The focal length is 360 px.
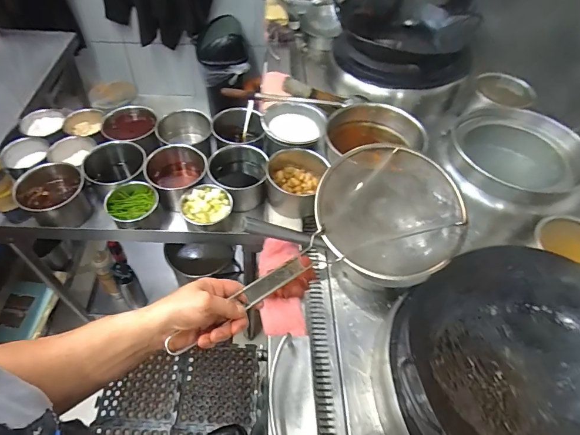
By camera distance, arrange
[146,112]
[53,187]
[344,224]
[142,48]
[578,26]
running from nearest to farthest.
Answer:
1. [344,224]
2. [53,187]
3. [146,112]
4. [578,26]
5. [142,48]

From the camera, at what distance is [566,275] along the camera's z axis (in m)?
0.70

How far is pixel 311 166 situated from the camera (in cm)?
94.3

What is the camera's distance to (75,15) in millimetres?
1605

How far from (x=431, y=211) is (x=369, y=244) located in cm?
15.6

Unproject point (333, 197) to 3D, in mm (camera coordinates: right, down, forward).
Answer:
(76, -37, 658)

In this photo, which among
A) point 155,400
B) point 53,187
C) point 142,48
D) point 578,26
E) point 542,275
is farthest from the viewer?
point 142,48

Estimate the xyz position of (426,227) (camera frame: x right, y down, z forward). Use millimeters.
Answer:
(230, 18, 642)

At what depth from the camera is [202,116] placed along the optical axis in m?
1.00

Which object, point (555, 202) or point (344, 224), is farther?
point (555, 202)

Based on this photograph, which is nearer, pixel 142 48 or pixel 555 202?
pixel 555 202

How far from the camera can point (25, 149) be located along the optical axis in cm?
87.7

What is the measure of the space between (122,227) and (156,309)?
468 mm

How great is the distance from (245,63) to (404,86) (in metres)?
0.99

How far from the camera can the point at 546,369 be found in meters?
0.70

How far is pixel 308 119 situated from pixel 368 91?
1.440 ft

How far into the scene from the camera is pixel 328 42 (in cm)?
162.6

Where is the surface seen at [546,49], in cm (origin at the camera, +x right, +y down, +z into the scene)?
(101.3, -67.1, 155.0)

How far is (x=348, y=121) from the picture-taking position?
980mm

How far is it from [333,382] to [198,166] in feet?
2.02

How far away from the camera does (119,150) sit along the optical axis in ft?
2.97

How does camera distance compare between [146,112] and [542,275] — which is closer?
[542,275]

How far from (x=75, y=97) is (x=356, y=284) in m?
1.86
